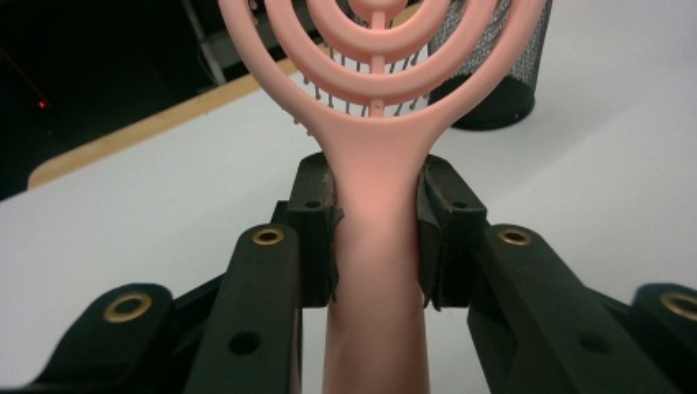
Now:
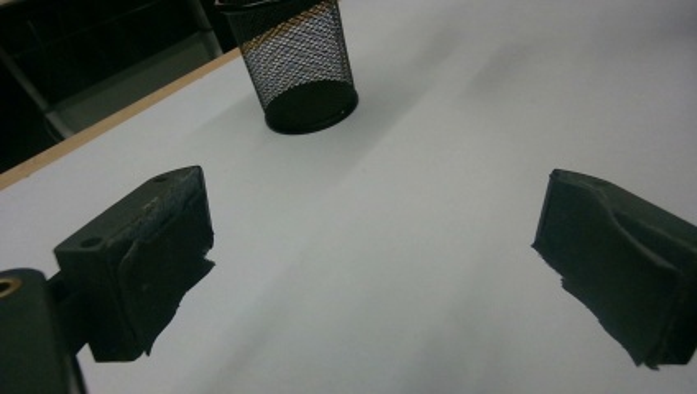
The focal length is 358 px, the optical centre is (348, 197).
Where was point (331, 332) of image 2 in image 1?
hidden
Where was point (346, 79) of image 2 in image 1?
[530, 81]
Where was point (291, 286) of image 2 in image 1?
hidden
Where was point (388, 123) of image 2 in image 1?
[569, 140]
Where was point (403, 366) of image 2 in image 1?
out of view
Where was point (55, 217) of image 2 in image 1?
[229, 159]
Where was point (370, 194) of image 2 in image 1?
[541, 219]
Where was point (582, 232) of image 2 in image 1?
on the gripper
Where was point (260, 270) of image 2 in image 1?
hidden
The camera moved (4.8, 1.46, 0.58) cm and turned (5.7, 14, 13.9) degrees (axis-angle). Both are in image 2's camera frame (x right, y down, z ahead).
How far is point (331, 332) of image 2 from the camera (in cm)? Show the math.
Same point in image 1: hidden, so can't triangulate
Depth by eye ≈ 15.6 cm
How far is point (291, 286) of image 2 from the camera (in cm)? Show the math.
Same point in image 1: hidden, so can't triangulate
Depth by eye ≈ 17.8 cm
